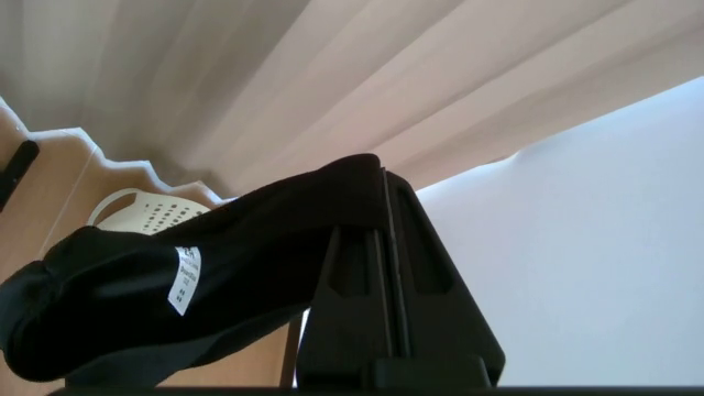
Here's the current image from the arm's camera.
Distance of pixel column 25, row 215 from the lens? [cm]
91.8
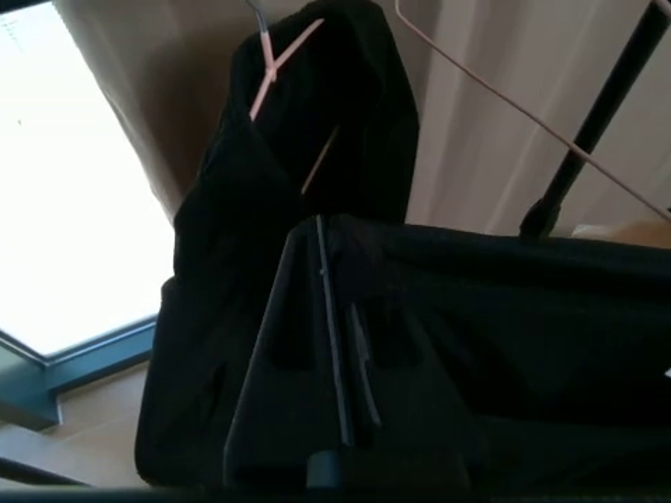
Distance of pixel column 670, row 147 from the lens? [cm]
111.9
